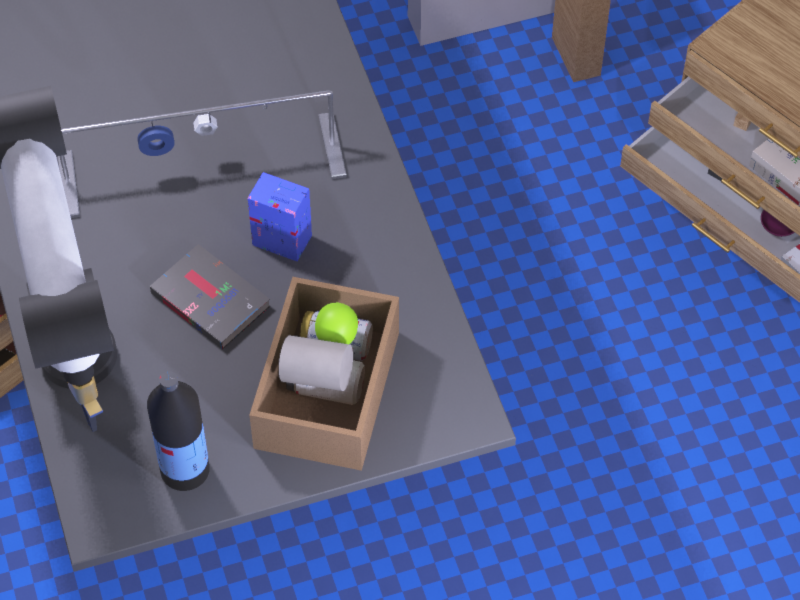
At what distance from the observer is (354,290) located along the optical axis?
364.0 centimetres

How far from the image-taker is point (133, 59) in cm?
409.6

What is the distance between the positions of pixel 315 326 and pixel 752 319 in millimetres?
1591

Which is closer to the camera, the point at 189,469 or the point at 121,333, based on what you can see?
the point at 189,469

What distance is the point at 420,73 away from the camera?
5.237m

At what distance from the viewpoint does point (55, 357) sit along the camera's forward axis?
2913 mm

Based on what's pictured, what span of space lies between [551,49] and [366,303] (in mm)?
1819

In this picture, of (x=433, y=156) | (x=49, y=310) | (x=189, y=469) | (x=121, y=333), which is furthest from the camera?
(x=433, y=156)

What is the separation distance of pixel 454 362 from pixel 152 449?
1.889 feet

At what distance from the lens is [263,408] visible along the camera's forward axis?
3556 mm

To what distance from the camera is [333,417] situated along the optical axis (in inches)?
142.85

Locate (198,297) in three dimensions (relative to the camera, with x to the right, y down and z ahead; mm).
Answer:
(-377, -5, 3745)

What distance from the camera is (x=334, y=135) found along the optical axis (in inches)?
156.43

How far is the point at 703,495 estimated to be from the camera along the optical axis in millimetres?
4554

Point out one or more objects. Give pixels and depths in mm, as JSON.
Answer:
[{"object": "nut", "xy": [205, 125], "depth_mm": 3873}, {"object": "box", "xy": [280, 216], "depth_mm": 3716}]

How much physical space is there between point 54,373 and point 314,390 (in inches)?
18.82

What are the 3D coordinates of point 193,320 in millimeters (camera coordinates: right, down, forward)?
(-384, 38, 3718)

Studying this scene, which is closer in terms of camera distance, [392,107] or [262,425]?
[262,425]
